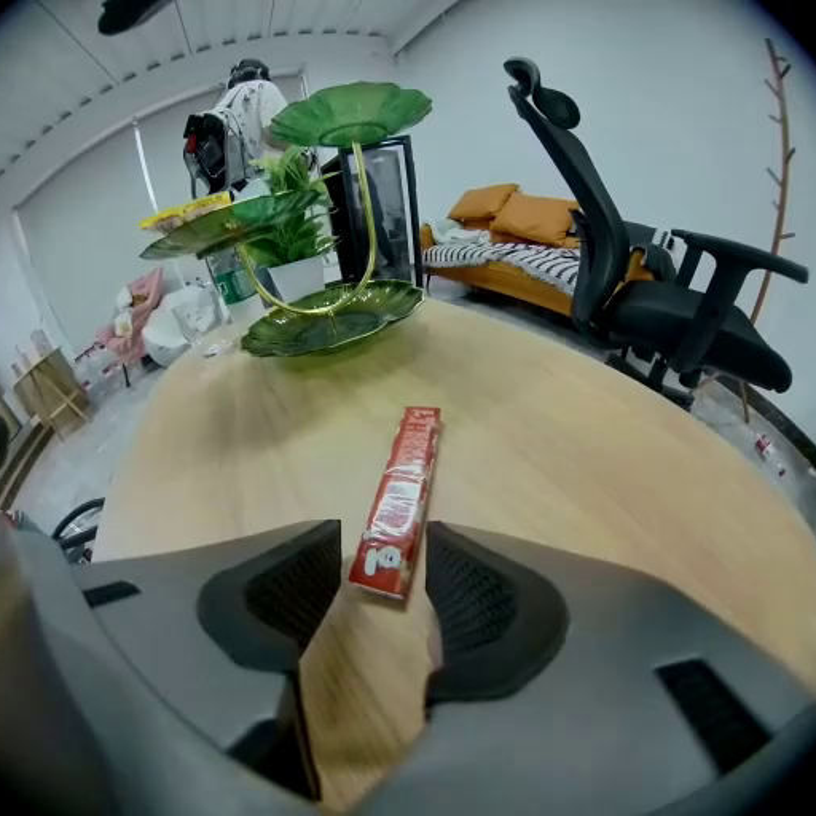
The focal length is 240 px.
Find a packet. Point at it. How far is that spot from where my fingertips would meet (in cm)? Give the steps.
Where the fingertips would meet: pixel (369, 516), depth ≈ 10.7 cm
Packet: pixel (397, 499), depth ≈ 12.2 cm
Forward = object depth - fingertip depth = 12.2 - 10.7 = 1.5 cm
Right of the fingertips ≈ 1.4 cm
Down from the fingertips ≈ -0.2 cm
Distance = sqrt(forward^2 + right^2 + down^2) = sqrt(1.5^2 + 1.4^2 + (-0.2)^2) = 2.1 cm
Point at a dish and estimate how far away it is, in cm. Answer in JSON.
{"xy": [330, 324], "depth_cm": 33.6}
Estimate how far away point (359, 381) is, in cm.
23.1
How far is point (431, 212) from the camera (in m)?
2.00
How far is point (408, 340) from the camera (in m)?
0.28
